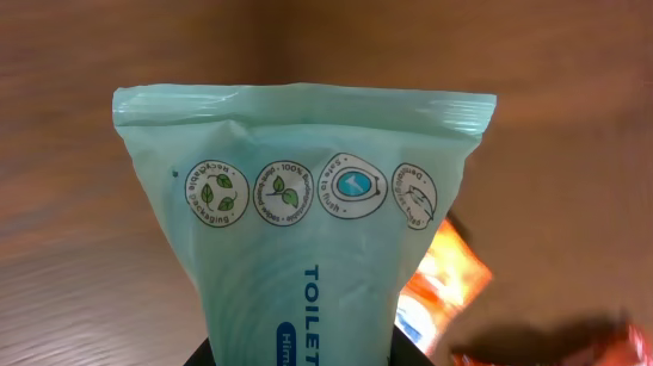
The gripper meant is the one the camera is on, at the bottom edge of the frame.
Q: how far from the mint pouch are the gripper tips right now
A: 0.045 metres.
